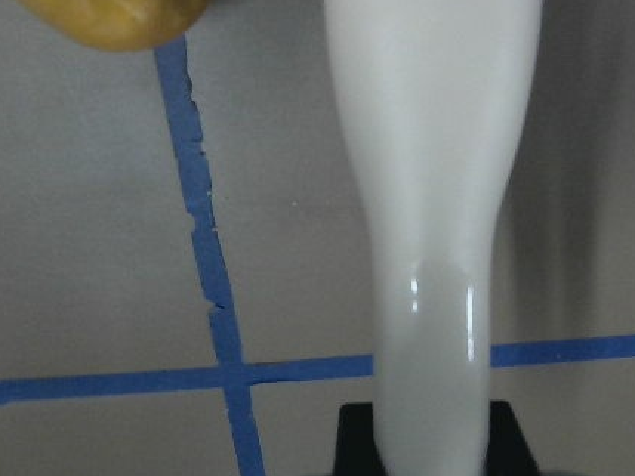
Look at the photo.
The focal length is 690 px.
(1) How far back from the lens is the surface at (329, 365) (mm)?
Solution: 251 mm
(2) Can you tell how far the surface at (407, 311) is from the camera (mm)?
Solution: 134 mm
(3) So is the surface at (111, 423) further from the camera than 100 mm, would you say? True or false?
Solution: true
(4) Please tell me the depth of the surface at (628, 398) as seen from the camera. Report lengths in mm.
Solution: 250 mm
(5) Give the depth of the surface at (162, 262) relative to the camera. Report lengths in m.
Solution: 0.23 m
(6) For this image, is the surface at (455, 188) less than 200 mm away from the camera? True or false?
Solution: true
